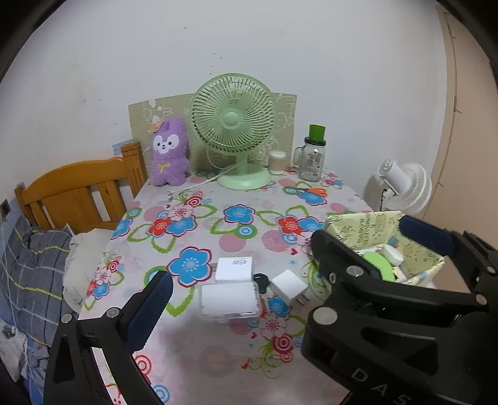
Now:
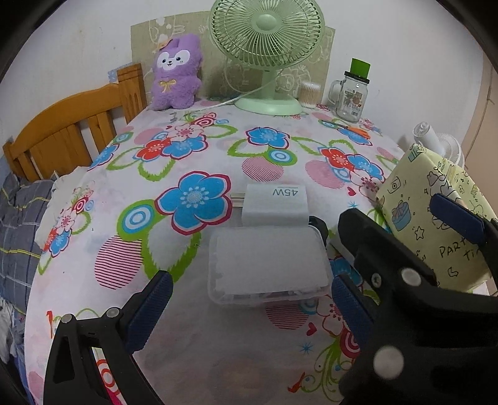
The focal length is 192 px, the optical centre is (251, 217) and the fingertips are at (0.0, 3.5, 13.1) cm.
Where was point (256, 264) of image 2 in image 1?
[221, 301]
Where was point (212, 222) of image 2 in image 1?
[201, 280]
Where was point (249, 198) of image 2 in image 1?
[219, 266]
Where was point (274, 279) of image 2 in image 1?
[231, 308]
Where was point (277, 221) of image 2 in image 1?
[234, 279]
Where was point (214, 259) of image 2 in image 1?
[201, 299]
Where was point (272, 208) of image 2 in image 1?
[232, 272]
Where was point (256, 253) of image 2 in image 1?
[221, 296]
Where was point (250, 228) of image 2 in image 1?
[219, 283]
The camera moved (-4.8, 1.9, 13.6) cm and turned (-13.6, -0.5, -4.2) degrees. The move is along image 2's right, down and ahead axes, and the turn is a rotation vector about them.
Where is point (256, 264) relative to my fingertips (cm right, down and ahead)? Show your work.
In image 1: (221, 301)
Lens distortion: too large to triangulate
Estimated depth ≈ 12.3 cm
Right of the camera = (x − centre x) × depth / focal length = (256 − 251) × 12.3 / 192 = 0.3 cm
Down from the camera = (y − centre y) × depth / focal length = (264 − 217) × 12.3 / 192 = 3.0 cm
Offset = (right, down, depth) − fingertips = (0.3, 3.0, 12.3) − (0.0, 3.5, 13.1) = (0.3, -0.5, -0.8) cm
Between the fingers? yes
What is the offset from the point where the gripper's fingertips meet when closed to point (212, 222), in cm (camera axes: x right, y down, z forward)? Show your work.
In image 1: (201, 280)
Lens distortion: too large to triangulate
Estimated depth ≈ 17.8 cm
Right of the camera = (x − centre x) × depth / focal length = (212 − 251) × 17.8 / 192 = -3.6 cm
Down from the camera = (y − centre y) × depth / focal length = (222 − 217) × 17.8 / 192 = 0.5 cm
Offset = (right, down, depth) − fingertips = (-3.6, 0.5, 17.8) − (0.0, 3.5, 13.1) = (-3.6, -3.0, 4.7) cm
Between the fingers? no
